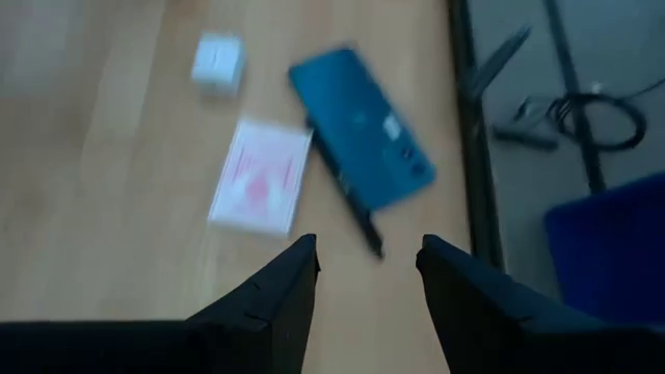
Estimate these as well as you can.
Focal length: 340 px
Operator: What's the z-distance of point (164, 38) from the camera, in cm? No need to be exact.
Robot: 33 centimetres
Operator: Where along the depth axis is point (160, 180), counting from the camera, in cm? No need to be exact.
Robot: 29 centimetres
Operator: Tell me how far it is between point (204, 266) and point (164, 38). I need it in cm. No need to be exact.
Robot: 23 centimetres
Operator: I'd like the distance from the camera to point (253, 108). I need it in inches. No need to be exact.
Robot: 13 inches
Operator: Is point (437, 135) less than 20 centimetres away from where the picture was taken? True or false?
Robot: false
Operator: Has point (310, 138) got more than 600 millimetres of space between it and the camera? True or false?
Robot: false
